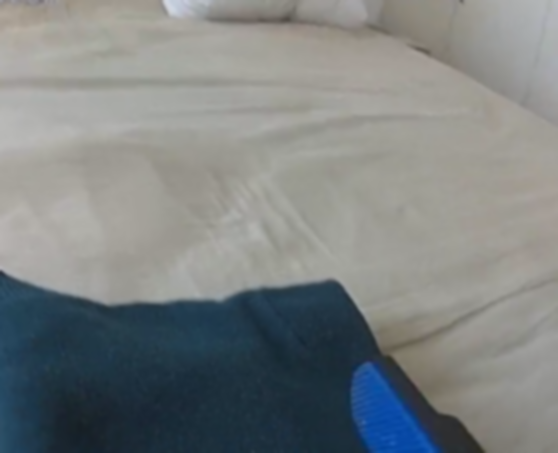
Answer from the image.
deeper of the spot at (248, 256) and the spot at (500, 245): spot at (500, 245)
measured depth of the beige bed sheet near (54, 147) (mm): 502
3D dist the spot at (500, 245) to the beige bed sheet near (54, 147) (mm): 499
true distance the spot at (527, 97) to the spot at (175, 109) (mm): 1702
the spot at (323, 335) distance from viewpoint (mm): 300
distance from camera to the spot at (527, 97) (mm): 1872
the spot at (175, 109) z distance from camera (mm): 685
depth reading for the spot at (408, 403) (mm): 99
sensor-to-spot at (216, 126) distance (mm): 657
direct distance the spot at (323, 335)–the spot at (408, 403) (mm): 204
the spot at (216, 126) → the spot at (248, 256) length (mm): 287
